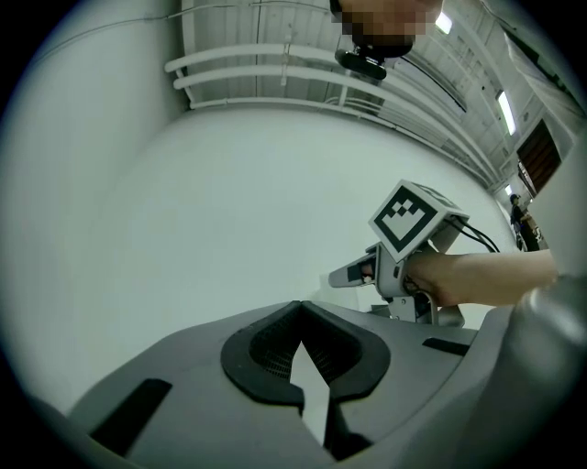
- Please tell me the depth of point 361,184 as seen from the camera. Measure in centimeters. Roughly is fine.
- 56 cm
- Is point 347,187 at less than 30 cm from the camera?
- no
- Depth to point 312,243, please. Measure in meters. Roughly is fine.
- 0.40 m
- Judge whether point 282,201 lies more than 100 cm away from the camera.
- no
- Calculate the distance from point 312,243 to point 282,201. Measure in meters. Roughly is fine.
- 0.18 m
